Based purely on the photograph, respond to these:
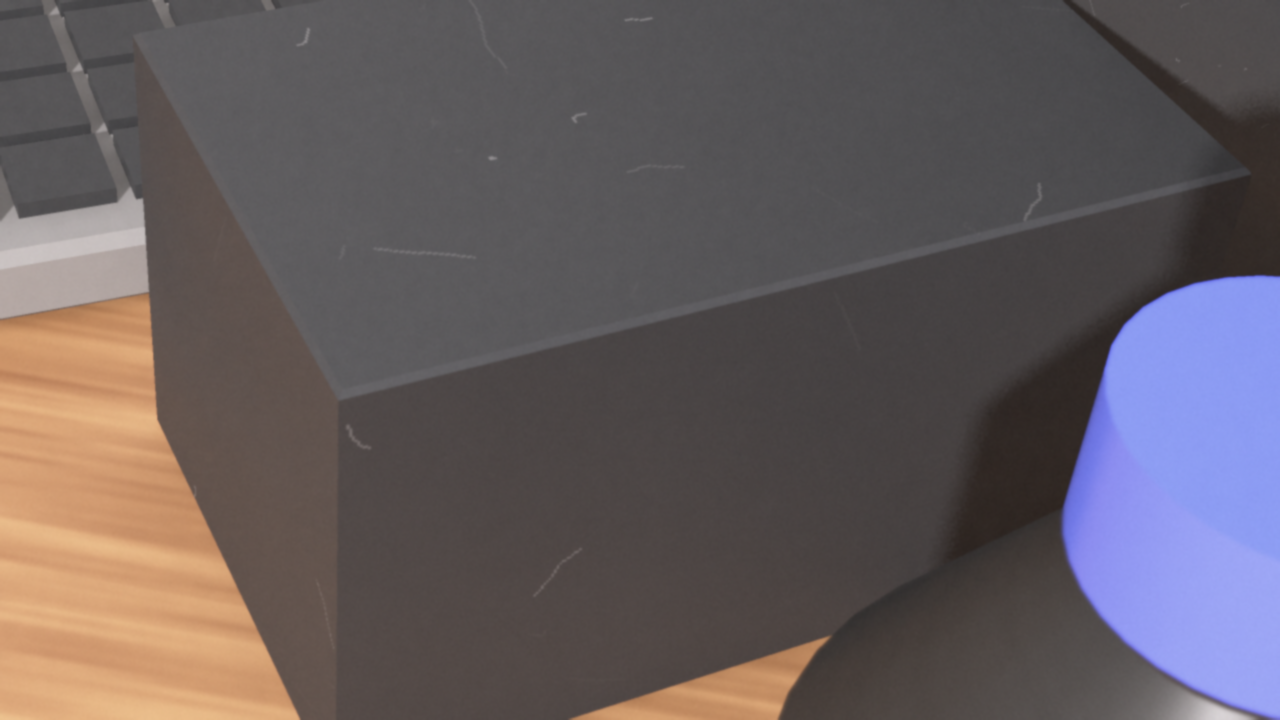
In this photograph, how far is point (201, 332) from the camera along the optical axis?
309 millimetres

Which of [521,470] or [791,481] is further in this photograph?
[791,481]

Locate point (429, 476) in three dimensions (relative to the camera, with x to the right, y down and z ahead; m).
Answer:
(-0.025, 0.014, 0.269)

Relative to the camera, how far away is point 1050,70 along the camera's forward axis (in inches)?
12.54

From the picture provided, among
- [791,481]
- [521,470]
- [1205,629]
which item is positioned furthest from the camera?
[791,481]

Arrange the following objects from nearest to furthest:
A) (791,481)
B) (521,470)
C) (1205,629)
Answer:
(1205,629), (521,470), (791,481)

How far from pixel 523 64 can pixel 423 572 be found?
0.240 feet

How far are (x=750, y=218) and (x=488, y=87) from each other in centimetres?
4.2

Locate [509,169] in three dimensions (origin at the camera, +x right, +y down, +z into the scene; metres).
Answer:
(-0.017, -0.024, 0.289)

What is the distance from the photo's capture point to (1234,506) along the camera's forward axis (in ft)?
0.463

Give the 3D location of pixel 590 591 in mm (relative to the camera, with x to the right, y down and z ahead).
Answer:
(-7, 31, 297)

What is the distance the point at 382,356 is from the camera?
0.259 metres

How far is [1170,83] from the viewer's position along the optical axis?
35.7cm

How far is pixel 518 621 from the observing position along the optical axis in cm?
29.4

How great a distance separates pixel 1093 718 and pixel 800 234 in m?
0.137

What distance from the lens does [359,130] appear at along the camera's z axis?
0.958 feet

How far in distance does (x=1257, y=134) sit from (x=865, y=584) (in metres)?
0.105

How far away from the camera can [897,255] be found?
28.3 centimetres

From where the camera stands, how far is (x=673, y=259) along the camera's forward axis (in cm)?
27.8

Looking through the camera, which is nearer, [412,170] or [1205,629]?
[1205,629]

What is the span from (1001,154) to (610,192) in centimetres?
5.4

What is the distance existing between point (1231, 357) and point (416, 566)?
145mm
